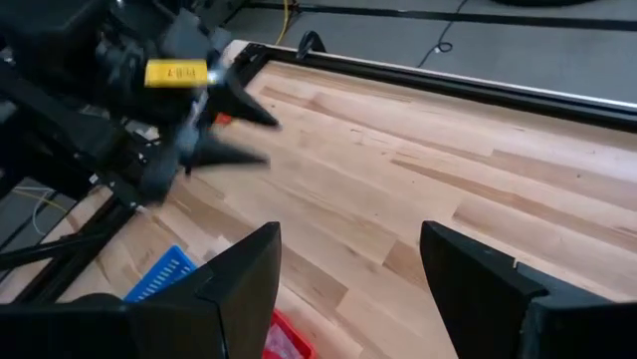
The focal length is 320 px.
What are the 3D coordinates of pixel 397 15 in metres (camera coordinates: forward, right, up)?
(2.103, 0.477, 1.077)

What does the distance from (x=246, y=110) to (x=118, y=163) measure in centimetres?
40.1

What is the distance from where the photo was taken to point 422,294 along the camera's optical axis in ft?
1.17

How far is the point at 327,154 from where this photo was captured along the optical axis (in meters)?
0.52

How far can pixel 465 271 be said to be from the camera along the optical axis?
7.9 cm

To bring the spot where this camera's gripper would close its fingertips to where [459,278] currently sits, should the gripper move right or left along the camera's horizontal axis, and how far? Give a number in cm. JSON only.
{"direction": "right", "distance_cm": 2.3}

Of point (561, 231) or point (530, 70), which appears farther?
point (530, 70)

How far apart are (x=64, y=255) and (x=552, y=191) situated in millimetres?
788

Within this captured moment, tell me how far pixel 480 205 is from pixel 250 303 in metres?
0.37

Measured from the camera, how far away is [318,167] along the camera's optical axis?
51.2cm

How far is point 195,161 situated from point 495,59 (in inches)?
68.82

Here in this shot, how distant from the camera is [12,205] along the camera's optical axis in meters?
2.50

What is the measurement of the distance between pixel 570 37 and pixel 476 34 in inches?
16.92

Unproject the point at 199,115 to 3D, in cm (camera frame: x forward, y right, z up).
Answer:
(28.6, -11.1, 5.8)

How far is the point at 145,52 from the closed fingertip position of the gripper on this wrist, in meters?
0.23

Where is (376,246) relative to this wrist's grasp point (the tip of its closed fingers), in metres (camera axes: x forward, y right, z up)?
(0.297, 0.055, -0.065)

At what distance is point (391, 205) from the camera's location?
0.43 meters

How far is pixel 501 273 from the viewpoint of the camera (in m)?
0.07

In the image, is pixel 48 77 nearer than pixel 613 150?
Yes

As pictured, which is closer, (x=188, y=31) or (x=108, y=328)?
(x=108, y=328)

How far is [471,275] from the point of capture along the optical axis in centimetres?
7.6

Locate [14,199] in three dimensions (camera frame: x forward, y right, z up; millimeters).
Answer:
(2545, -2473, -158)

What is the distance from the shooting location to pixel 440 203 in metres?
0.41

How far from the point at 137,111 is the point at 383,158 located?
320mm

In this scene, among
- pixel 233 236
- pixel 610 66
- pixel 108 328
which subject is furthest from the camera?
pixel 610 66

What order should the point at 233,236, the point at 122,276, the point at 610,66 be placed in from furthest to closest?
the point at 610,66
the point at 122,276
the point at 233,236

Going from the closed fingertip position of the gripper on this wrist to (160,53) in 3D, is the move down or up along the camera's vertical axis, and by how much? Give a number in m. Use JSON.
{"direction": "up", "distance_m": 0.110}
